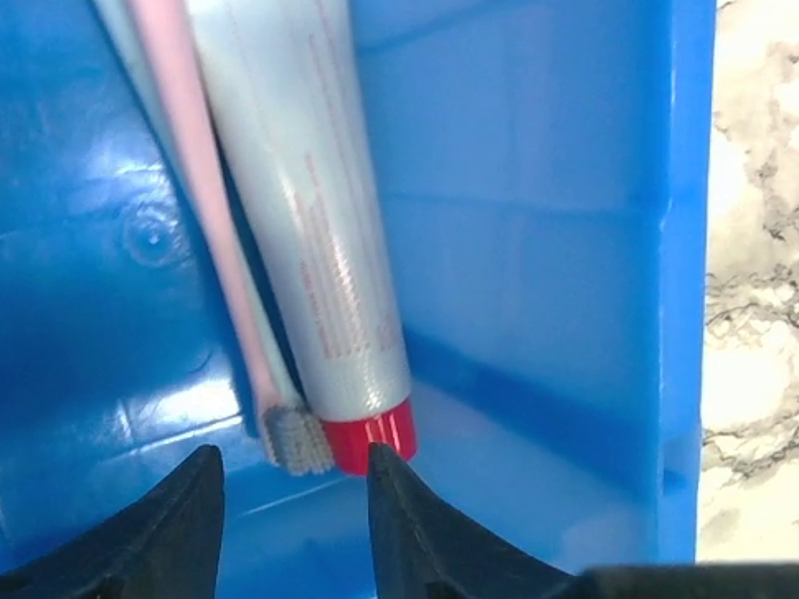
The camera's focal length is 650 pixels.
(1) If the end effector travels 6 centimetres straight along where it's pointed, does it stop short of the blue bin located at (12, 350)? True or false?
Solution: False
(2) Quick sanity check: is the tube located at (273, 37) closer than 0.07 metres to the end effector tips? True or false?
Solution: False
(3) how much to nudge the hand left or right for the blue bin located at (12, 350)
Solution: It comes to 7.8 centimetres to the left.
